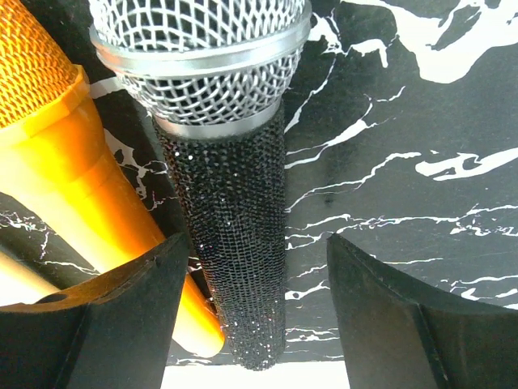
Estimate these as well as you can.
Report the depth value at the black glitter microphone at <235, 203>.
110 mm, roughly.
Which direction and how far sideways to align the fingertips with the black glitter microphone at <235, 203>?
Just about 7 mm left.
